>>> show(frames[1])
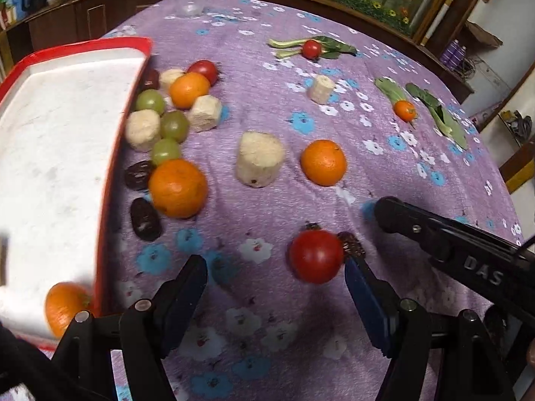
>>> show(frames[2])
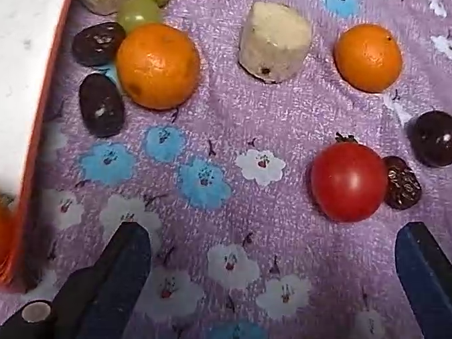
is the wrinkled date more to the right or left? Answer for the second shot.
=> right
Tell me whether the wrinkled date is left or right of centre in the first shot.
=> left
